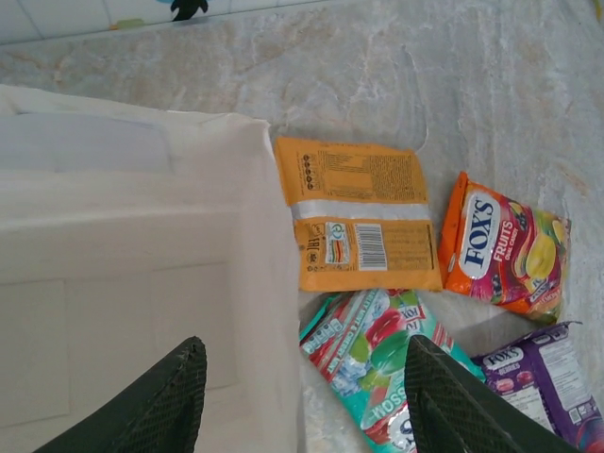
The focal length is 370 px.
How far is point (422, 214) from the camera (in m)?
0.372
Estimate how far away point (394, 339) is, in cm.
33.9
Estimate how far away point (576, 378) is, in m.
0.379
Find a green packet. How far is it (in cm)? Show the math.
Pixel: (355, 342)
Endpoints: (341, 400), (435, 320)
Apparent size = √((435 − 341)² + (400 − 320)²) = 123 px
Real size ≈ 11.8 cm
Depth = focal length × real size / apparent size = 370 × 11.8 / 123 = 35.5 cm
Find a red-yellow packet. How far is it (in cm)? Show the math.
Pixel: (504, 249)
Endpoints: (444, 226), (567, 270)
Apparent size = √((567 − 444)² + (270 − 226)²) = 131 px
Real size ≈ 15.0 cm
Depth = focal length × real size / apparent size = 370 × 15.0 / 131 = 42.4 cm
